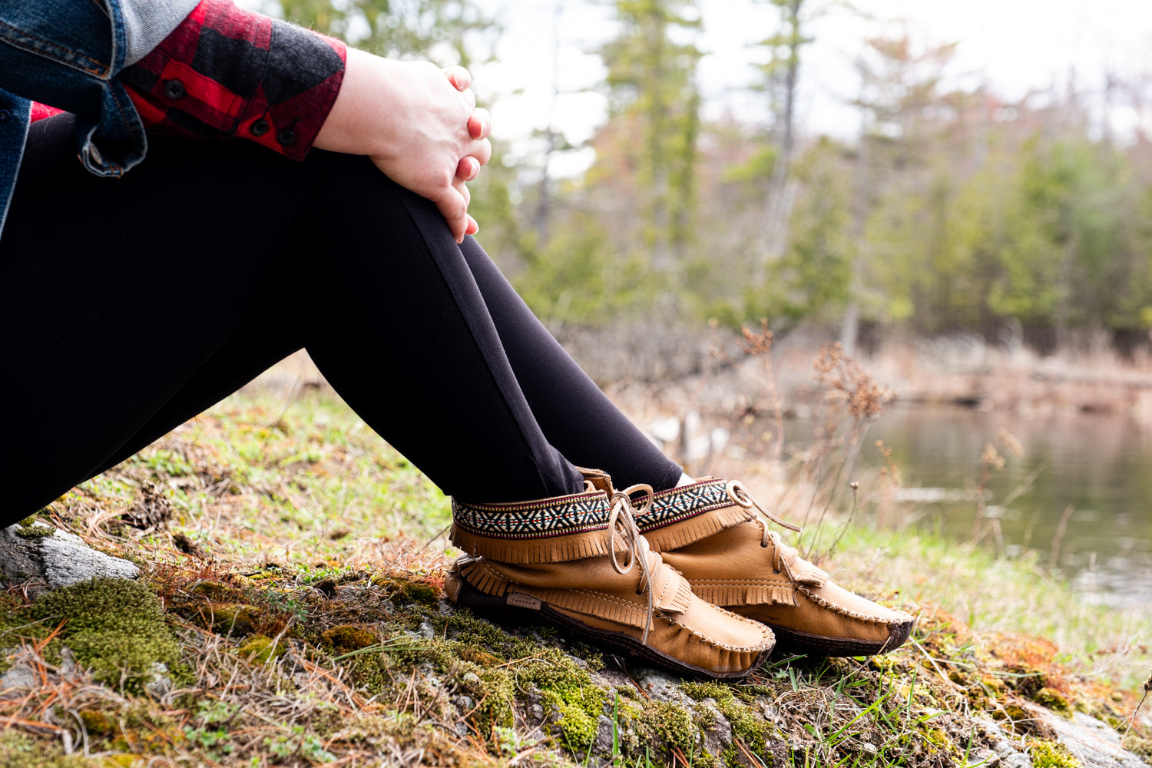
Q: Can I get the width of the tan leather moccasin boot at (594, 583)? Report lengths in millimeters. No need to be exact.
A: 120 mm.
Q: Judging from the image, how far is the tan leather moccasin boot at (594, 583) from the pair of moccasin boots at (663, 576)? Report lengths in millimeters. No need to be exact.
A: 56 mm.
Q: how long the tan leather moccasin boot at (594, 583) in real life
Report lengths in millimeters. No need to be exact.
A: 257 mm.
